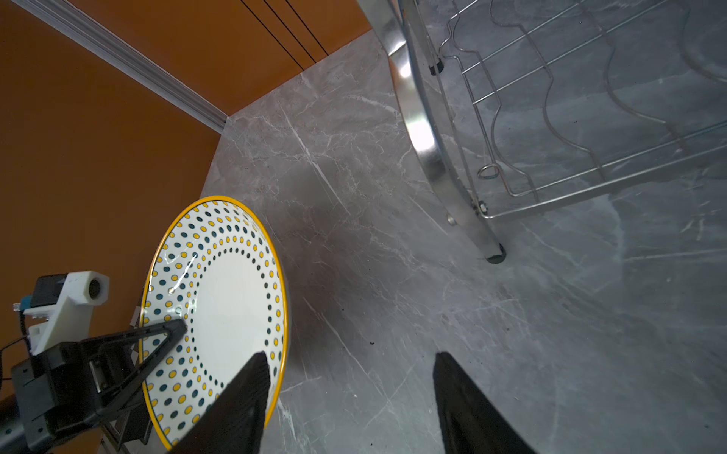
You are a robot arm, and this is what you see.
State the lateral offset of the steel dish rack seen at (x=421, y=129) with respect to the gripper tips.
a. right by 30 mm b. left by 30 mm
a
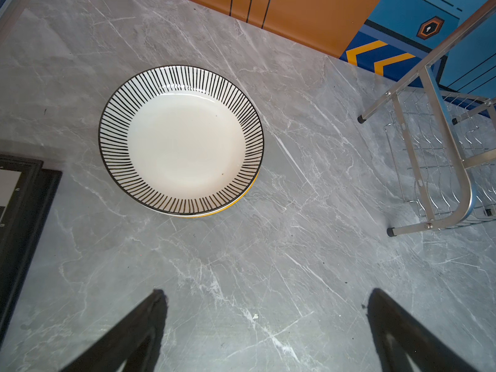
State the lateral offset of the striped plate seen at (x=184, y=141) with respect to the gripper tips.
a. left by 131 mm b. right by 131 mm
a
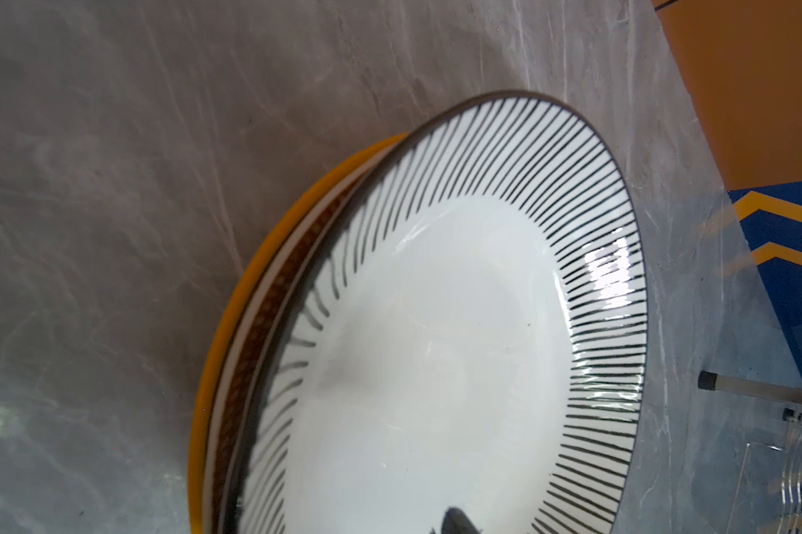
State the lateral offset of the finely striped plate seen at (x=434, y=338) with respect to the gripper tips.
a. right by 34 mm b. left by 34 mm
a
